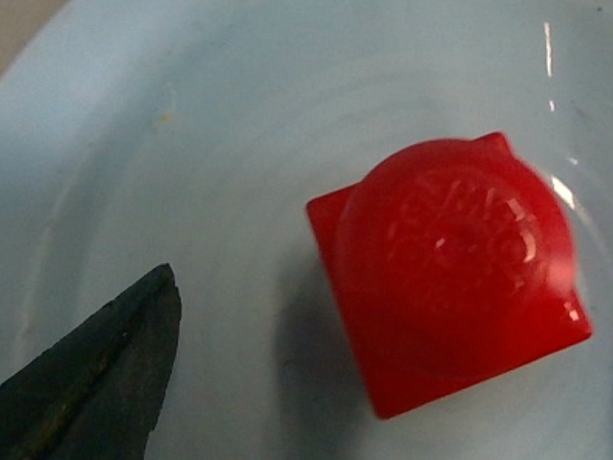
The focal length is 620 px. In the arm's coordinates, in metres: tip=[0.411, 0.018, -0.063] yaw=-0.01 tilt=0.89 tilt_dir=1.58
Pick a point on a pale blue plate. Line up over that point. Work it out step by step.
Pale blue plate: pixel (342, 14)
Spot straight below the gripper: (437, 290)
Offset right in the picture ≈ -0.020 m
Offset up in the picture ≈ 0.063 m
Picture right, in the arm's axes = (cos(yaw), sin(yaw)) = (cos(-0.01), sin(-0.01)) = (1.000, -0.010)
Picture up, in the arm's axes = (-sin(yaw), cos(yaw)) = (0.010, 1.000)
Move = offset right · picture right + offset up · picture up = -0.020 · (1.000, -0.010) + 0.063 · (0.010, 1.000) = (-0.019, 0.063) m
Target = tip + move = (0.411, 0.018) + (-0.019, 0.063) = (0.392, 0.081) m
Length of the move = √((-0.019)² + 0.063²) = 0.066 m
Already lined up (within 0.02 m)? 0.066 ≥ 0.02, so no
